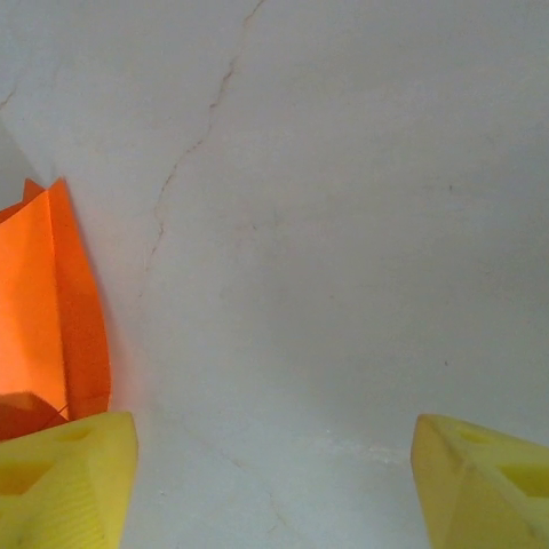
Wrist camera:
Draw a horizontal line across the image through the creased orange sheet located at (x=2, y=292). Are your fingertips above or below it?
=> below
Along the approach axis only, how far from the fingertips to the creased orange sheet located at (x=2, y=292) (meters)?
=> 0.087 m
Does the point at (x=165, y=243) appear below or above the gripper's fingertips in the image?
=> above
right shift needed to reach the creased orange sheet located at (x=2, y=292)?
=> no
